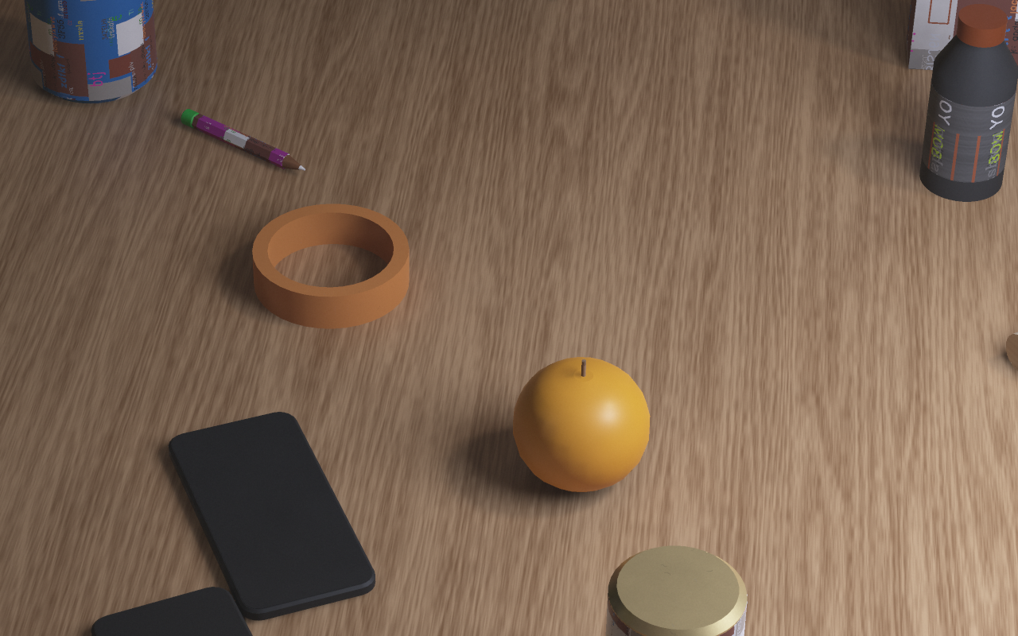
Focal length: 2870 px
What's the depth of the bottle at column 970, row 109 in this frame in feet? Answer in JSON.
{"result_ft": 5.8}
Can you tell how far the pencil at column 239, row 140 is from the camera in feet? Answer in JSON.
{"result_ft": 6.1}
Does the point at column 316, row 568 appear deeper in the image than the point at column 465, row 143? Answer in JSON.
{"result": false}
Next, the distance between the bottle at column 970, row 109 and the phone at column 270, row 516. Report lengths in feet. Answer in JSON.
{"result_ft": 1.7}
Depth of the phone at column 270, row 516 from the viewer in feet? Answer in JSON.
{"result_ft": 5.1}
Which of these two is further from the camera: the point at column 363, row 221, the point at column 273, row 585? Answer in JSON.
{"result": "point at column 363, row 221"}
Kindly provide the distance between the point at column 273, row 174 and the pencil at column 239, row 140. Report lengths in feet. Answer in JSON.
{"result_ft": 0.1}
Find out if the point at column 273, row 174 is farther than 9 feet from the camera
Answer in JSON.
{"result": false}
